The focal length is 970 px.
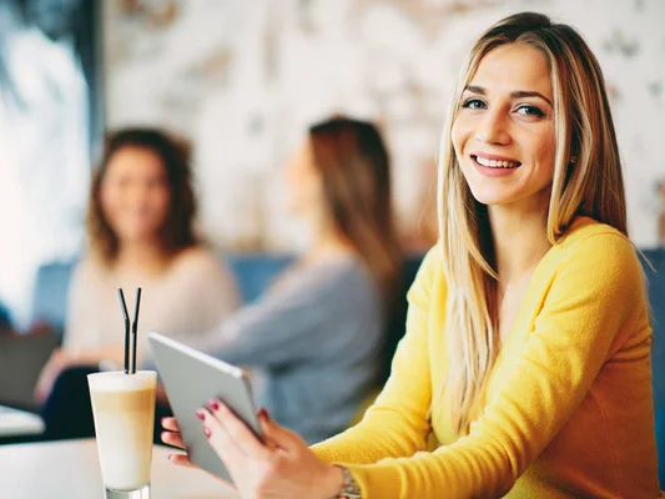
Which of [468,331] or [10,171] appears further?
[10,171]

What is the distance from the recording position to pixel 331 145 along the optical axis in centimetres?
278

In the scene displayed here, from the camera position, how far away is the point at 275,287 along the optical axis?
3.27 meters

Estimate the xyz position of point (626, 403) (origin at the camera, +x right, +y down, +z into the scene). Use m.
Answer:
(0.42, 0.22, 1.40)

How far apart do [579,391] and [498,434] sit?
5.6 inches

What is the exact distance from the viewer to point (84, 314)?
3562 mm

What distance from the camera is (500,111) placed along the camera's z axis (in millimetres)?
1398

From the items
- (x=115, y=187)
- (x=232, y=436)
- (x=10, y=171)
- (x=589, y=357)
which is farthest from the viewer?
(x=10, y=171)

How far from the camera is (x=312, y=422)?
108 inches

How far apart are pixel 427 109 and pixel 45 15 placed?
7.27ft

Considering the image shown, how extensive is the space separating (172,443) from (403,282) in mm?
1557

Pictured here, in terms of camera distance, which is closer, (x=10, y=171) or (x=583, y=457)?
(x=583, y=457)

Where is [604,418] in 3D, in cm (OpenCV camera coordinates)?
(38, 24, 138)

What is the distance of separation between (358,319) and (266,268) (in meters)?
0.87

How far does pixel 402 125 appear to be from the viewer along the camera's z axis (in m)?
3.29

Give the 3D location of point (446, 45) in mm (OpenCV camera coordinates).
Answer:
(366, -657, 3141)

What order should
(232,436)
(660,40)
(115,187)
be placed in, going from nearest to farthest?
1. (232,436)
2. (660,40)
3. (115,187)

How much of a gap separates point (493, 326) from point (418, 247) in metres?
1.81

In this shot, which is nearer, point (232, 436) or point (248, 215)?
point (232, 436)

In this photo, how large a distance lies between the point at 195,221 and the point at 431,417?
2.01 meters

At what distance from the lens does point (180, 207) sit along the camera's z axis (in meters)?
3.38

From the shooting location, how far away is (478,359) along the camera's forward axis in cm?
149

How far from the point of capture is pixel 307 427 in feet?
9.07
